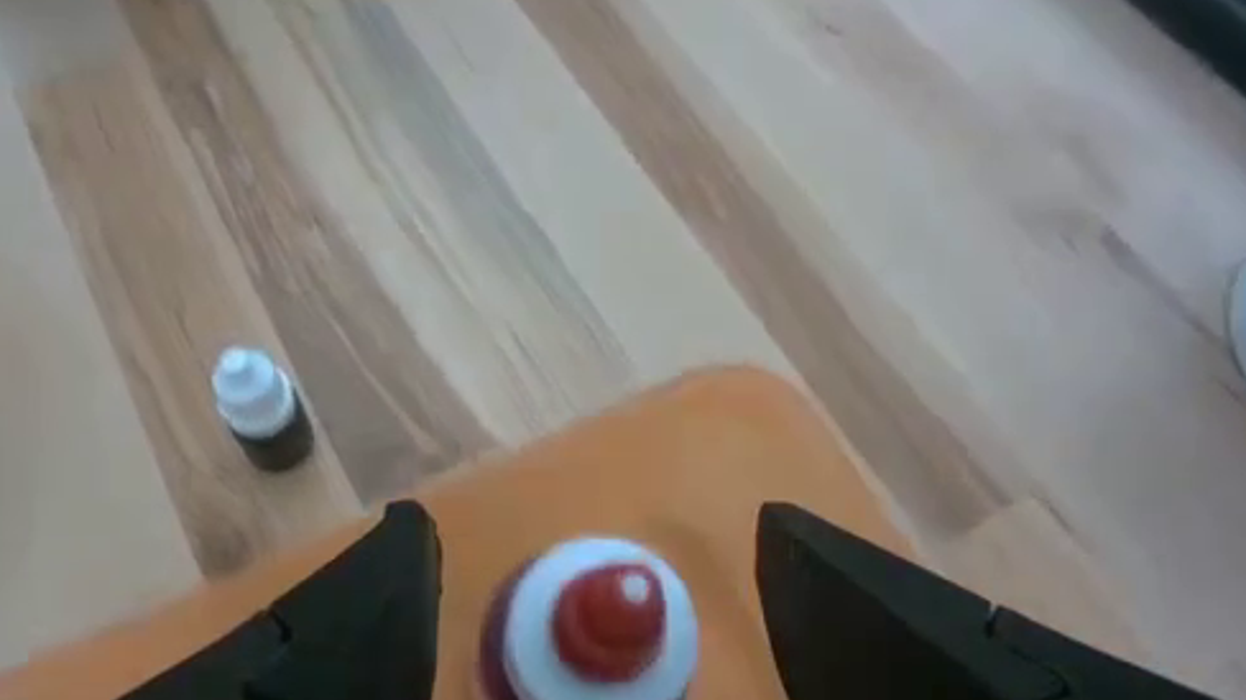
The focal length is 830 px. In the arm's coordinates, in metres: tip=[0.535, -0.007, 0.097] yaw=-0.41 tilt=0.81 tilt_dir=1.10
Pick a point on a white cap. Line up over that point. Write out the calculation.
White cap: pixel (254, 389)
Spot straight below the gripper: (588, 559)
Gap right in the image ≈ -0.068 m
Gap up in the image ≈ 0.053 m
Image right, in the arm's axes = (cos(yaw), sin(yaw)) = (cos(-0.41), sin(-0.41)) = (0.917, -0.399)
Image up, in the arm's axes = (-sin(yaw), cos(yaw)) = (0.399, 0.917)
Move = gap right · image right + gap up · image up = -0.068 · (0.917, -0.399) + 0.053 · (0.399, 0.917) = (-0.041, 0.076) m
Goal = tip + move = (0.535, -0.007) + (-0.041, 0.076) = (0.494, 0.069) m
Length of the move = √((-0.041)² + 0.076²) = 0.086 m
Already lined up (within 0.02 m)? 0.086 ≥ 0.02, so no
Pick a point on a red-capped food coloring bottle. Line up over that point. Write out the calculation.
Red-capped food coloring bottle: pixel (588, 639)
Spot straight below the gripper: (588, 559)
Gap right in the image ≈ -0.001 m
Gap up in the image ≈ -0.011 m
Image right, in the arm's axes = (cos(yaw), sin(yaw)) = (cos(-0.41), sin(-0.41)) = (0.917, -0.399)
Image up, in the arm's axes = (-sin(yaw), cos(yaw)) = (0.399, 0.917)
Move = gap right · image right + gap up · image up = -0.001 · (0.917, -0.399) + (-0.011) · (0.399, 0.917) = (-0.005, -0.010) m
Goal = tip + move = (0.535, -0.007) + (-0.005, -0.010) = (0.530, -0.017) m
Length of the move = √((-0.005)² + (-0.010)²) = 0.011 m
Already lined up (within 0.02 m)? 0.011 < 0.02, so yes
